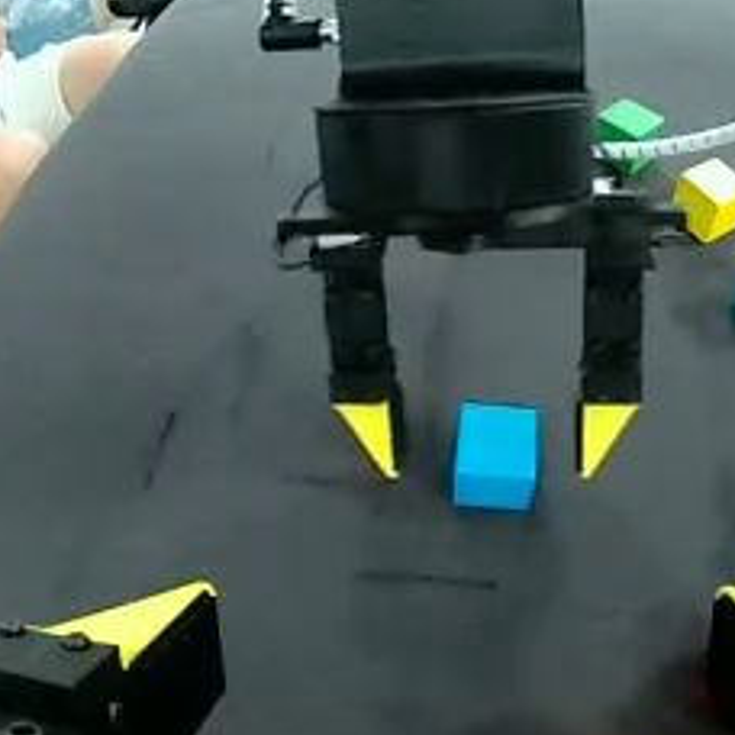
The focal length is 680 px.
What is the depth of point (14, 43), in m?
1.444
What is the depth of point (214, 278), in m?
0.341
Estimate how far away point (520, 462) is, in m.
0.248
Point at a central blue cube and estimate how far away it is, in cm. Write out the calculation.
Location: (501, 456)
Edge pixels: (498, 407), (498, 510)
Apparent size = 510 - 407 = 103 px
Real size ~ 4.0 cm
Distance from the camera = focal length * real size / apparent size = 680 * 4.0 / 103 = 26.4 cm
